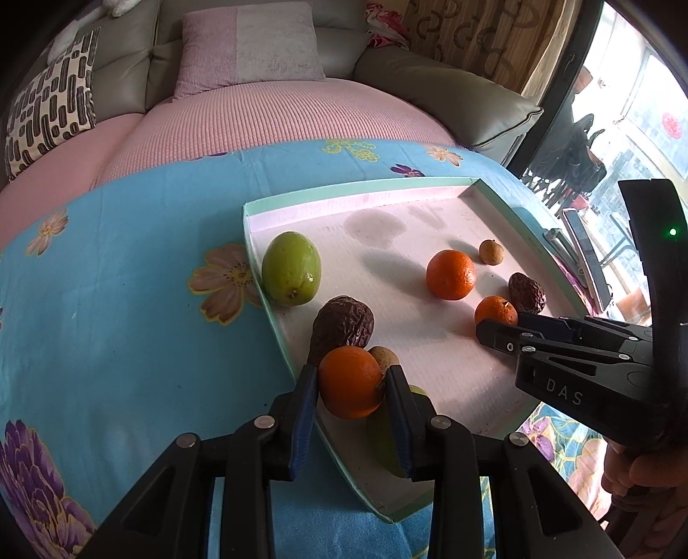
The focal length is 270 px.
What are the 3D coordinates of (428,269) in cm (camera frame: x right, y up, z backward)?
(6.0, 2.6, -19.4)

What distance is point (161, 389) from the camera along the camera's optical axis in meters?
0.128

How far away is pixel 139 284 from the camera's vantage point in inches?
6.33

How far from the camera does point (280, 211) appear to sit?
0.203 metres

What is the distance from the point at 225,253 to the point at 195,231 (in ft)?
0.137

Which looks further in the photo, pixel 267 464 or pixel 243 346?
pixel 243 346

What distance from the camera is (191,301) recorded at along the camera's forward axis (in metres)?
0.165

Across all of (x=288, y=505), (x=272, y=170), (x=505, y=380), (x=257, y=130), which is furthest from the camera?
(x=257, y=130)

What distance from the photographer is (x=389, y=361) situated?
14.8cm

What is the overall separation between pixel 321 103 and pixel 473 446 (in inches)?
21.67

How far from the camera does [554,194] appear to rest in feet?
3.370

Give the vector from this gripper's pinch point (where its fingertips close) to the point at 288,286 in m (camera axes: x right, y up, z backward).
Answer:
(-0.035, 0.045, -0.020)

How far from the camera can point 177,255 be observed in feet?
0.596

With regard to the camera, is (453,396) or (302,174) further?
(302,174)

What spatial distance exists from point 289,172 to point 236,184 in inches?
2.39

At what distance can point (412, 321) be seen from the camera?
0.188 metres

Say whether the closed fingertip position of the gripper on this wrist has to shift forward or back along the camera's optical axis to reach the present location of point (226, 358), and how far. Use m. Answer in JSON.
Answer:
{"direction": "forward", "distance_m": 0.019}

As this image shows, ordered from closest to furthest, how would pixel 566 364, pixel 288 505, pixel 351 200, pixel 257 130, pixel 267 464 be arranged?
pixel 267 464
pixel 566 364
pixel 288 505
pixel 351 200
pixel 257 130

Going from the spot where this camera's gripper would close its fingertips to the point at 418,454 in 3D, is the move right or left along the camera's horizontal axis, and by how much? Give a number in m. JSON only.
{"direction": "right", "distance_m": 0.021}

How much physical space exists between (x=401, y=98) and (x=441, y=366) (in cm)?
73.0

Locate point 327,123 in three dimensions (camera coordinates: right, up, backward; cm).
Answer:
(-3.5, 30.2, -36.8)

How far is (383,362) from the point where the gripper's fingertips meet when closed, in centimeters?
2.5

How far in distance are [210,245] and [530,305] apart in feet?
0.925

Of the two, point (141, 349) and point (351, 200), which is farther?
point (351, 200)

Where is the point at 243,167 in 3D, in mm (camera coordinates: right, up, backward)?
(-120, 153, -253)

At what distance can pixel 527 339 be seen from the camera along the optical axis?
4.75 inches

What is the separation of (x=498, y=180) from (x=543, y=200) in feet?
3.642
